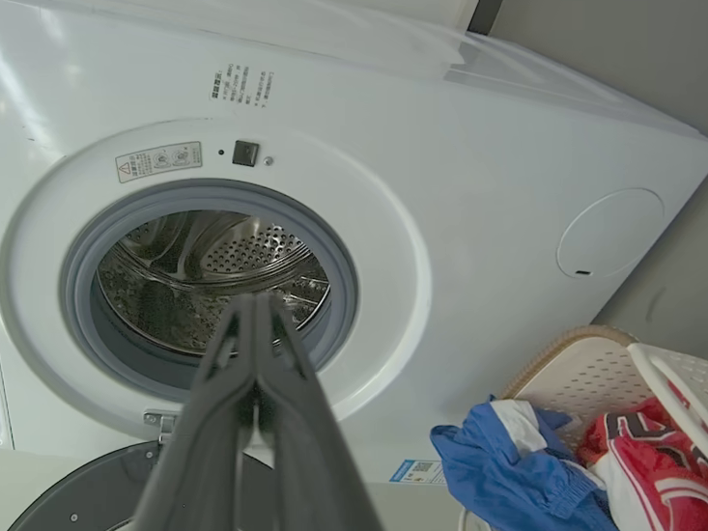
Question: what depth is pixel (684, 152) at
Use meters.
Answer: Around 0.528 meters.

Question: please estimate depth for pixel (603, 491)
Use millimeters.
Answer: Around 538 millimeters.

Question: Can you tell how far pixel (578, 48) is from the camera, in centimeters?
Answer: Around 78.9 centimeters.

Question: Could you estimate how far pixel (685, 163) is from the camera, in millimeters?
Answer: Around 536 millimeters.

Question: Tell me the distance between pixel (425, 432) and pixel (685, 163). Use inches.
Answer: Around 17.6 inches.

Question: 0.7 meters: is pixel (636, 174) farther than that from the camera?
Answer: No.

